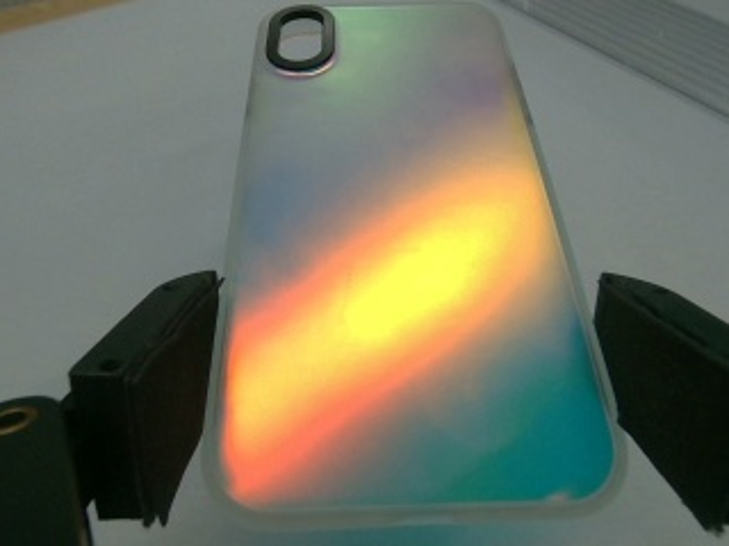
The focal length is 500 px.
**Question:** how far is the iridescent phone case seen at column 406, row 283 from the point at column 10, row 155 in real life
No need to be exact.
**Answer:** I get 9 in.

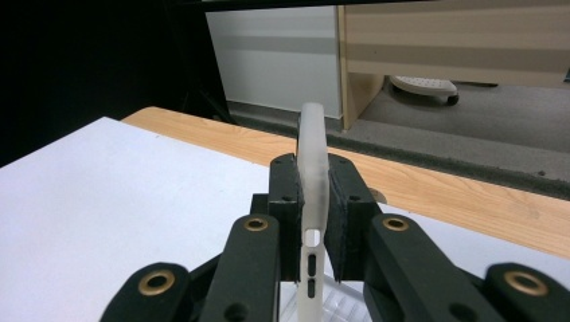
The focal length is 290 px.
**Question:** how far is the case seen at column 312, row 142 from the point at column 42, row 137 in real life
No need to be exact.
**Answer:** I get 54 in.

